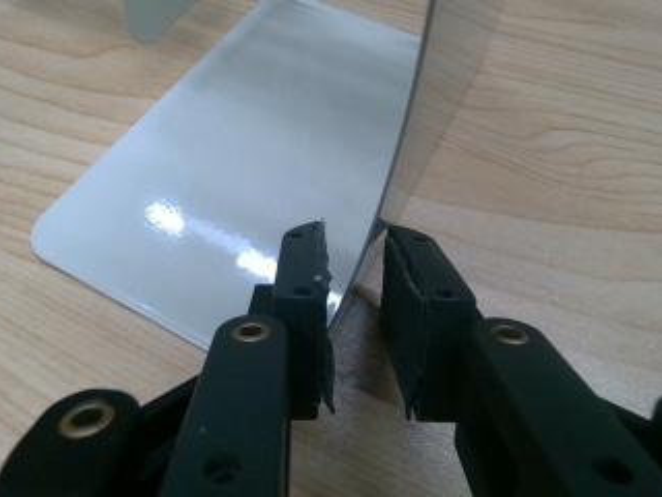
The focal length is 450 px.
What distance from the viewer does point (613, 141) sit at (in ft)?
0.488

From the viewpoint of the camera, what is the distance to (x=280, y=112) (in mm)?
146

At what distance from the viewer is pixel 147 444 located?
0.062 meters

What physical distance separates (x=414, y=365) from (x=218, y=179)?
0.082 metres

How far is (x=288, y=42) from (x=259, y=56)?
1.3 cm

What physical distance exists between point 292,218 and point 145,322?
4.7cm

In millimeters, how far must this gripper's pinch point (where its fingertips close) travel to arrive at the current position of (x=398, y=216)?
27

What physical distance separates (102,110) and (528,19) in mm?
165

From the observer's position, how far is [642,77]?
0.167 metres

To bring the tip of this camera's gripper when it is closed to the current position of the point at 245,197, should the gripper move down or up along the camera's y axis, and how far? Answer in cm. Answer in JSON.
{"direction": "up", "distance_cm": 2.3}

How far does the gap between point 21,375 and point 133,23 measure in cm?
12.5

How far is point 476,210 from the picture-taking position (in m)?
0.131

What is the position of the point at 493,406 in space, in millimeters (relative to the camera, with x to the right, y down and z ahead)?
(22, 21, 61)

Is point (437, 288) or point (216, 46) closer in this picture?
point (437, 288)

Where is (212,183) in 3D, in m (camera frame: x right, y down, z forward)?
(-0.035, -0.019, 0.130)

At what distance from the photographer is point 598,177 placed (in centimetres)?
14.1

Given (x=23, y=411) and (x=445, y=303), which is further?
(x=23, y=411)

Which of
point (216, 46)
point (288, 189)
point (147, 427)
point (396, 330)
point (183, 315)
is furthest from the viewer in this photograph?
point (216, 46)

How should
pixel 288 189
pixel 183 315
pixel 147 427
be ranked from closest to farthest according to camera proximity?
1. pixel 147 427
2. pixel 183 315
3. pixel 288 189

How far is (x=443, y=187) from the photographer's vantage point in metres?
0.135

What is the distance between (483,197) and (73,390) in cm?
11.9

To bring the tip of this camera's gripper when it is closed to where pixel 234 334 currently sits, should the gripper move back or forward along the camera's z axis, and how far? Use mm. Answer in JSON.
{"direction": "back", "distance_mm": 43}

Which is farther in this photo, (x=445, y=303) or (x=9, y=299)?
(x=9, y=299)

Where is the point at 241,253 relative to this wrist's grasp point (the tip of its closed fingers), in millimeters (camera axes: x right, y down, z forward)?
(-29, -7, 6)

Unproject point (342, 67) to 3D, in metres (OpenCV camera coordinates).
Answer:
(0.004, -0.064, 0.159)

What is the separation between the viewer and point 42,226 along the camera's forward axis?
12.0 centimetres

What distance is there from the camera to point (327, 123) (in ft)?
0.475
